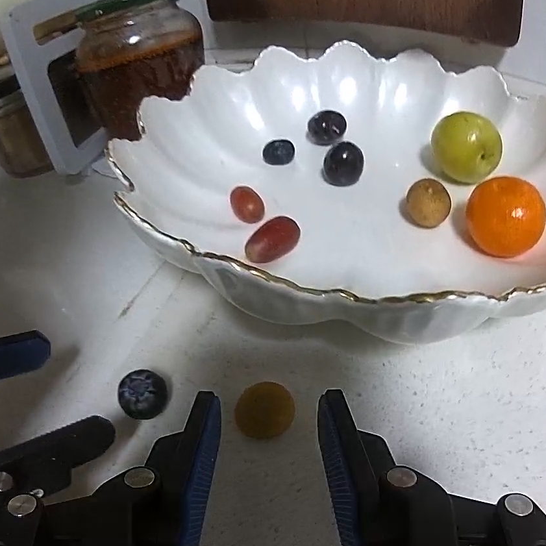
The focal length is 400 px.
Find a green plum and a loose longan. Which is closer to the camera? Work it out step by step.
Green plum: pixel (465, 147), depth ≈ 21.5 cm
Loose longan: pixel (264, 410), depth ≈ 14.5 cm
Compare the depths: 14.5 < 21.5
Closer: loose longan
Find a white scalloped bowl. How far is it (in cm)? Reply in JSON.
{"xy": [394, 316], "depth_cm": 11.2}
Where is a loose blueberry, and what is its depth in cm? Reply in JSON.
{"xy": [144, 394], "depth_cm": 15.6}
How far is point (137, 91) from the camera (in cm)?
25.3
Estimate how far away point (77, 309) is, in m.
0.21
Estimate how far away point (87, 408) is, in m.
0.17
